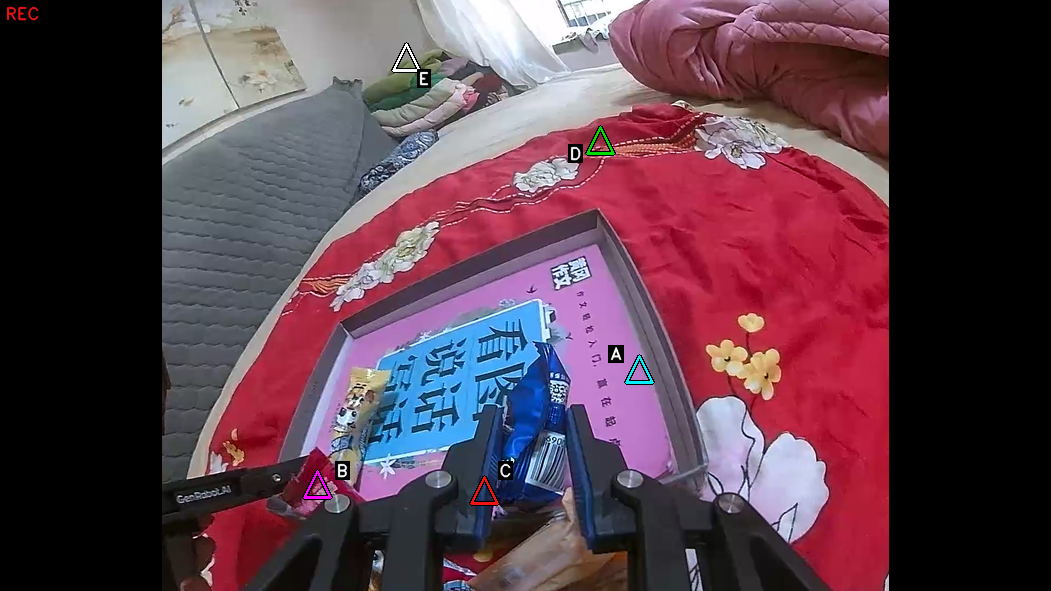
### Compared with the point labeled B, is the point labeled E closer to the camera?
no

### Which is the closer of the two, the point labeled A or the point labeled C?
the point labeled C

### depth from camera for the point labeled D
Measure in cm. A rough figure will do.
45 cm

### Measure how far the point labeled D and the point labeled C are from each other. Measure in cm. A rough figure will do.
49 cm

